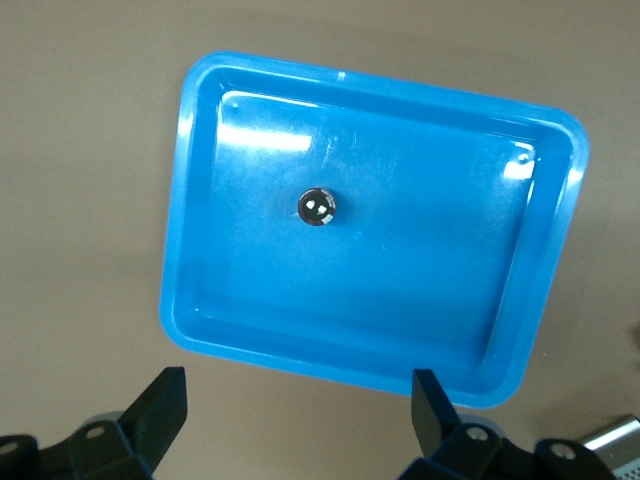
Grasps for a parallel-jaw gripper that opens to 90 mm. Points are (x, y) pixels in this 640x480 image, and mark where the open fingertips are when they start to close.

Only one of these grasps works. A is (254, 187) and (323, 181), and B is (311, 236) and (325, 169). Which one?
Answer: B

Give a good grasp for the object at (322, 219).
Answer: [[296, 183], [341, 223]]

